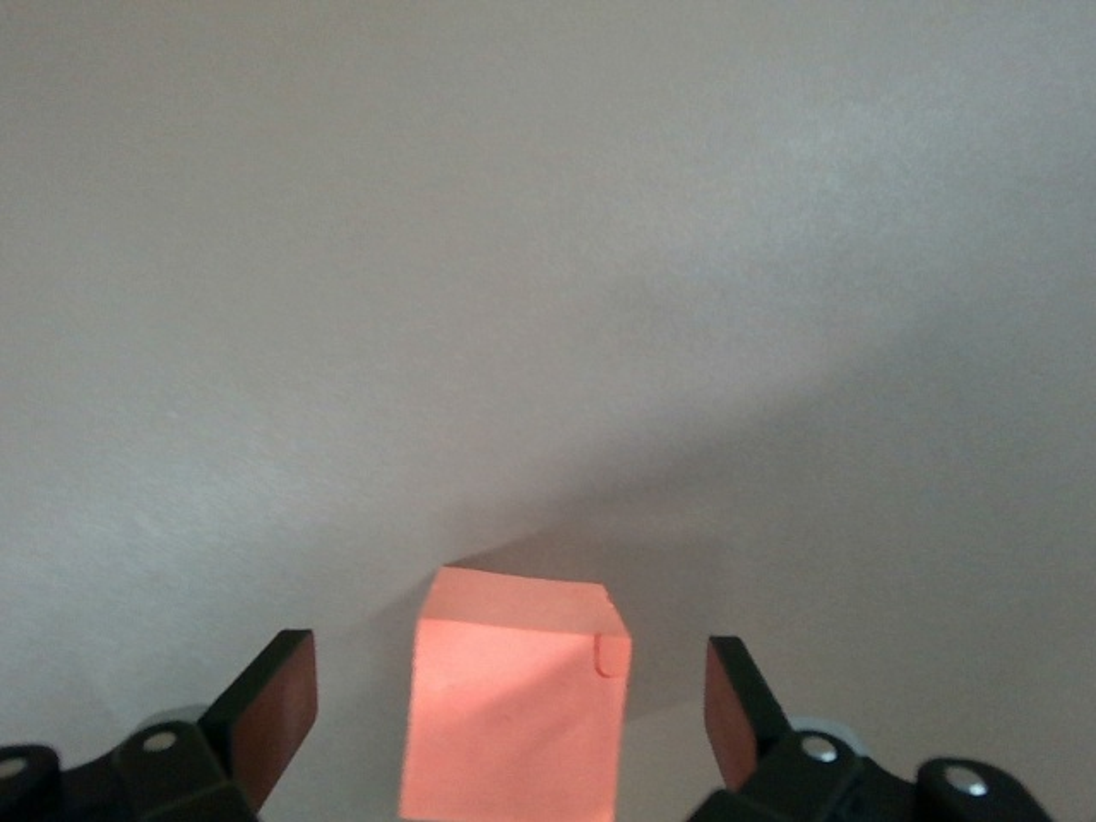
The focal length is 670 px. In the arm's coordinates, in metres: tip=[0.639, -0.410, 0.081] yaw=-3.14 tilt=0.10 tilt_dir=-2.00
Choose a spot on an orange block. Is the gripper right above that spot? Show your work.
Orange block: pixel (519, 689)
Spot straight below the gripper: (513, 636)
Error right in the picture ~ 0.002 m
Error up in the picture ~ -0.015 m
Picture right, in the arm's axes = (cos(yaw), sin(yaw)) = (cos(-3.14), sin(-3.14)) = (-1.000, -0.002)
Picture up, in the arm's axes = (-sin(yaw), cos(yaw)) = (0.002, -1.000)
Move = error right * picture right + error up * picture up = 0.002 * (-1.000, -0.002) + (-0.015) * (0.002, -1.000) = (-0.002, 0.015) m
Target = tip + move = (0.639, -0.410) + (-0.002, 0.015) = (0.637, -0.395) m
Length of the move = sqrt((-0.002)**2 + 0.015**2) = 0.015 m
Lined up (within 0.02 m)? 0.015 < 0.02, so yes
